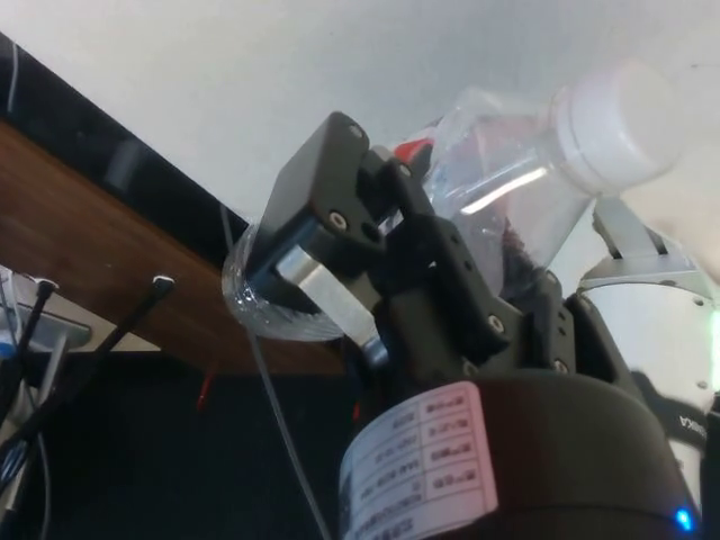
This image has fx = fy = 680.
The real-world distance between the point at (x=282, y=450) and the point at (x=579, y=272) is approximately thirty-one inches.
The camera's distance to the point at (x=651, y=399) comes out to twenty-four inches.
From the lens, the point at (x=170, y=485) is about fifty-four inches away.
